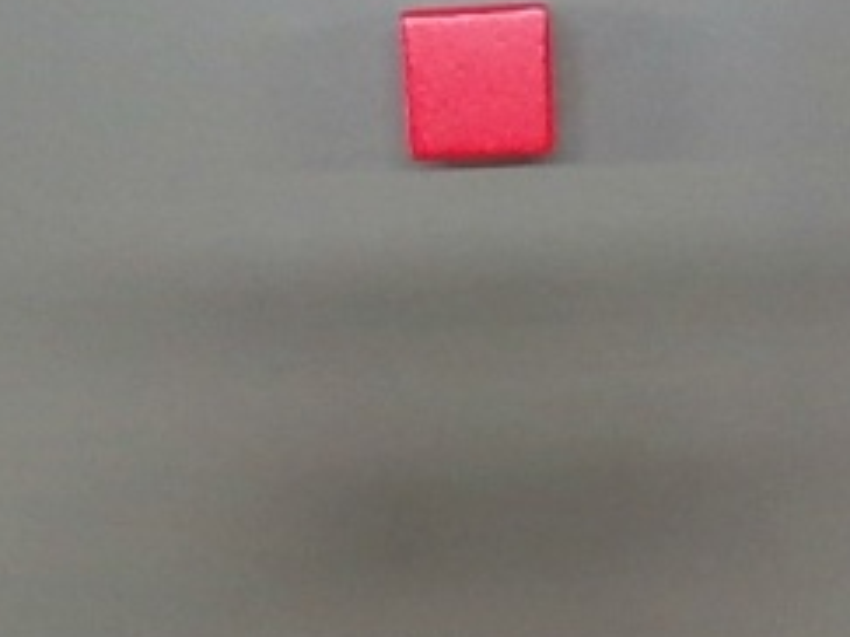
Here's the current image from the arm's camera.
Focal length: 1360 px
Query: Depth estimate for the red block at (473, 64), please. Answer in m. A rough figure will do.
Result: 0.45
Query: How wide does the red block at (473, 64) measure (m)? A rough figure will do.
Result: 0.05
